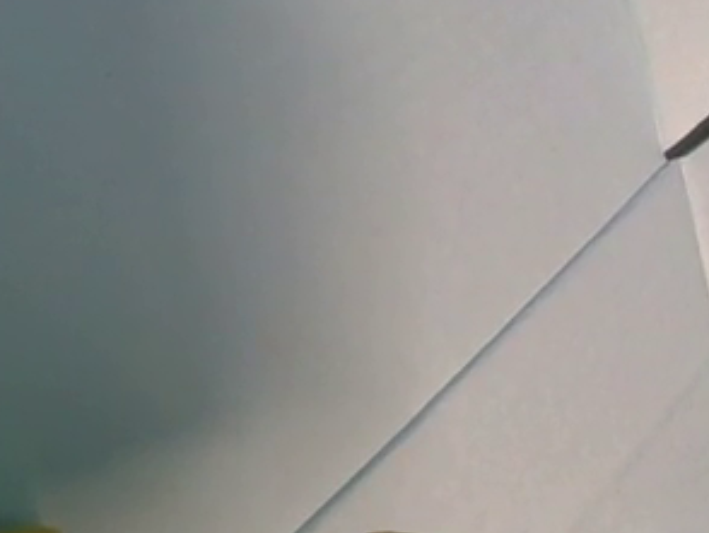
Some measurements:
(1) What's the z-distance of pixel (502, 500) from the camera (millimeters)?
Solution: 147 mm from the camera.
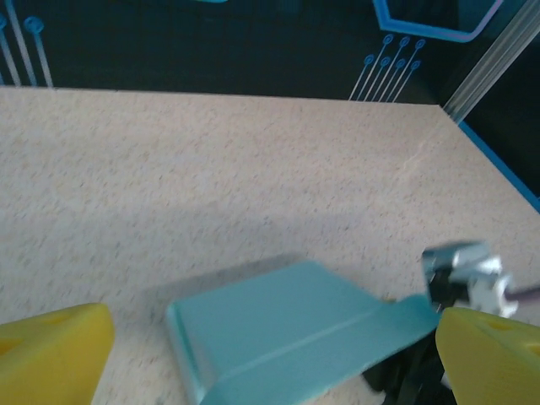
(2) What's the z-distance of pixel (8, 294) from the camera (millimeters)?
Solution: 282 mm from the camera.
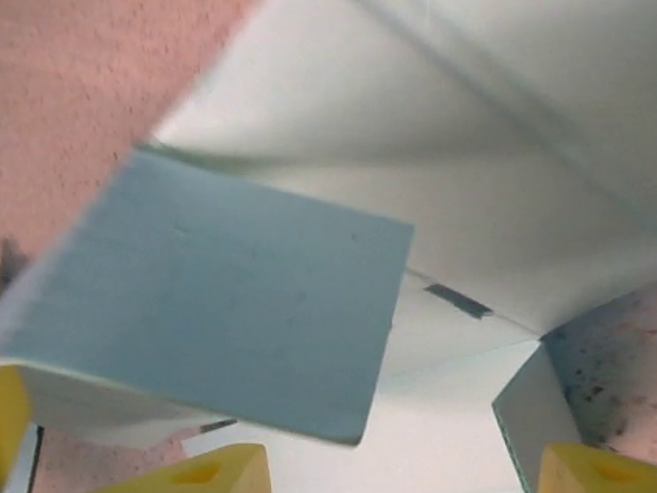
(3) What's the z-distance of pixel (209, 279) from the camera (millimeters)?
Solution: 83 mm from the camera.
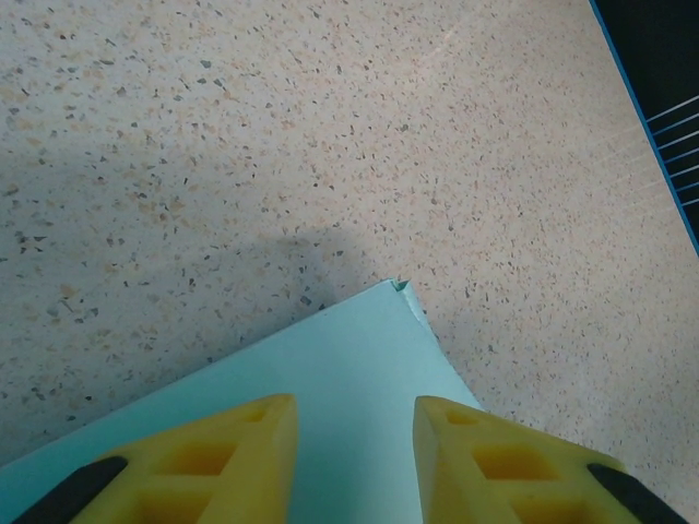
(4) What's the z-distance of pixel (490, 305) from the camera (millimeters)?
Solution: 236 mm from the camera.
